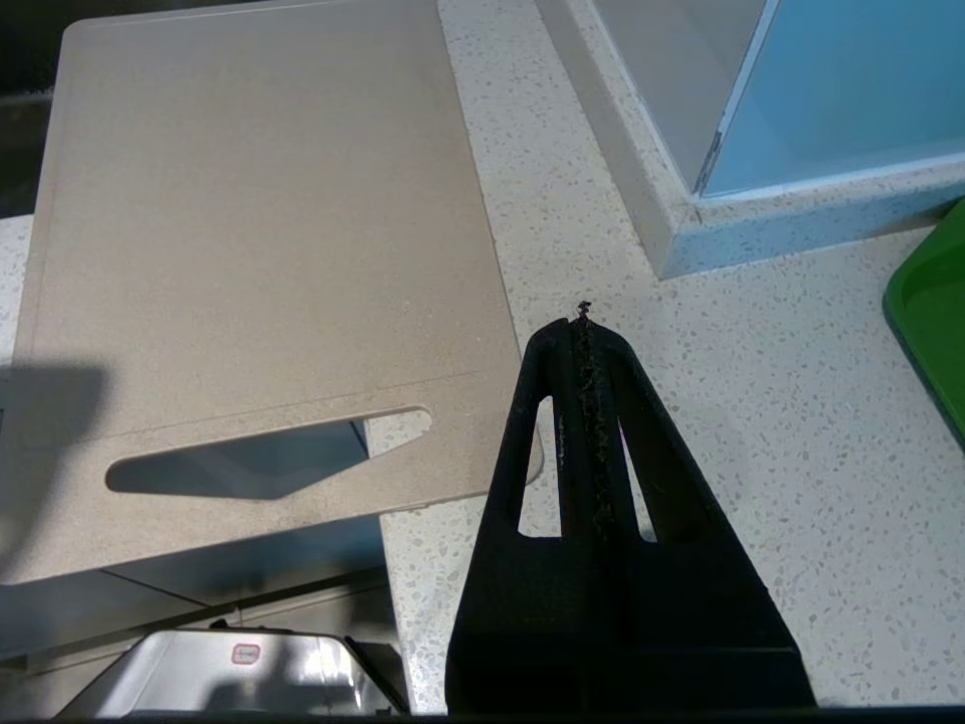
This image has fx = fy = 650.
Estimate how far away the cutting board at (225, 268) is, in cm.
32.6
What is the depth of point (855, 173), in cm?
34.5
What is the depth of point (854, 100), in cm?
29.2
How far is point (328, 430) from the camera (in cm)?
30.5
